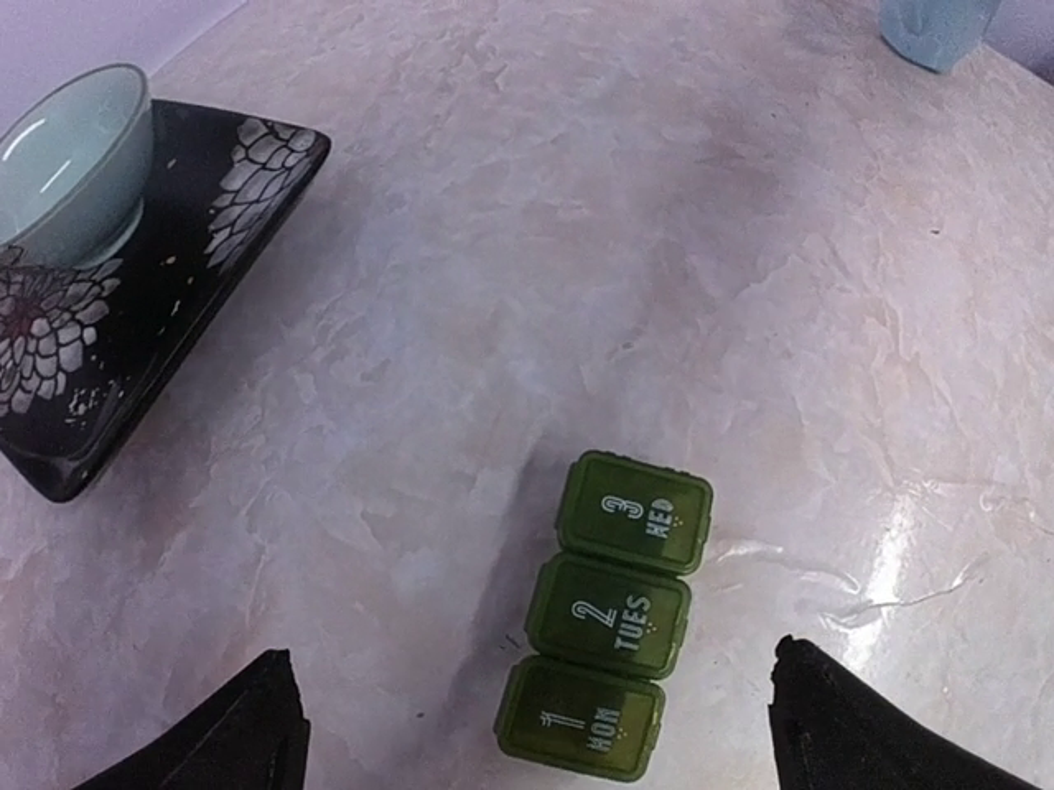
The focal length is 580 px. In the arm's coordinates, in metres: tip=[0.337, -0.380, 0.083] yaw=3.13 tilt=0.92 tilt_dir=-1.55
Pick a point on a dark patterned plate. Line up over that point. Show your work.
Dark patterned plate: pixel (93, 338)
Going straight down, the gripper lands at: (543, 678)
Error right in the image ≈ -0.198 m
Error up in the image ≈ 0.124 m
Image right, in the arm's axes = (cos(yaw), sin(yaw)) = (cos(3.13), sin(3.13)) = (-1.000, 0.012)
Image up, in the arm's axes = (-sin(yaw), cos(yaw)) = (-0.012, -1.000)
Move = error right × image right + error up × image up = -0.198 × (-1.000, 0.012) + 0.124 × (-0.012, -1.000) = (0.197, -0.126) m
Goal = tip + move = (0.337, -0.380) + (0.197, -0.126) = (0.534, -0.506) m
Length of the move = √(0.197² + (-0.126)²) = 0.234 m
Already lined up (within 0.02 m)? 0.234 ≥ 0.02, so no
